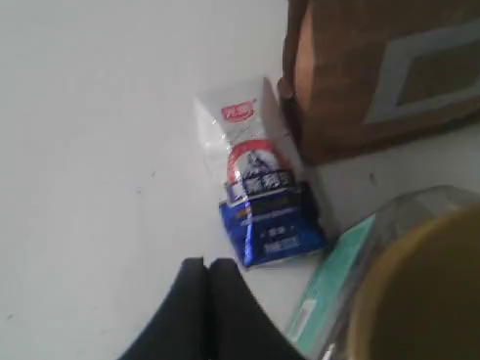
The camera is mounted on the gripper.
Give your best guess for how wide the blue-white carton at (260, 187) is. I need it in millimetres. 49 mm
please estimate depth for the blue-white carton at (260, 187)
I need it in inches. 9.8 in
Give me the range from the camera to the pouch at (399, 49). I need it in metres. 0.202 m
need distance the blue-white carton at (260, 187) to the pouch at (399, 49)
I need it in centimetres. 9.2 cm
